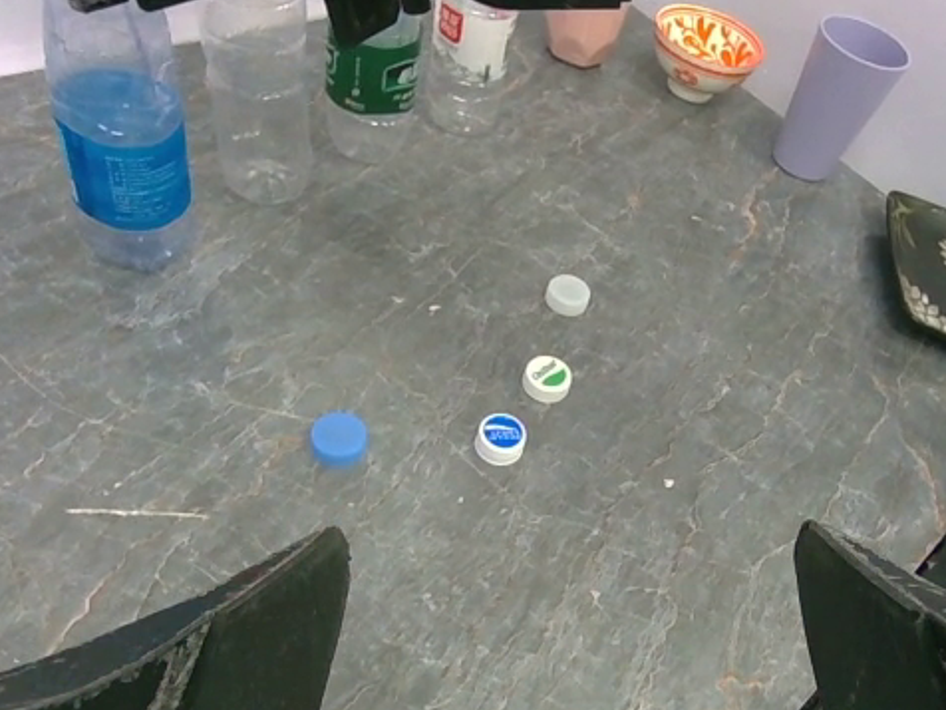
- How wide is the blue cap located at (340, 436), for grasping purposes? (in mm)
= 31
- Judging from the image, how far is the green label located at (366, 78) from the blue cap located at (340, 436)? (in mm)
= 273
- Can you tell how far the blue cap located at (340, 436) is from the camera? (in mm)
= 455
